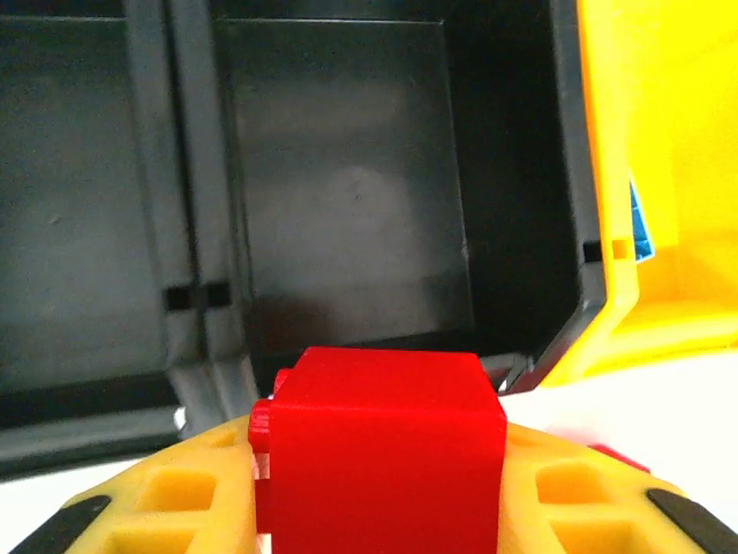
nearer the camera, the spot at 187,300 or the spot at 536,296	The spot at 187,300.
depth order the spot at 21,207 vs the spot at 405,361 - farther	The spot at 21,207.
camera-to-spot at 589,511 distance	2.2 inches.
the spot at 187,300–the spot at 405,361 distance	2.5 inches.
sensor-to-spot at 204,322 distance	4.6 inches.
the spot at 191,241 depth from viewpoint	4.6 inches.
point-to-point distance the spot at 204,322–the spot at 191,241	0.8 inches.
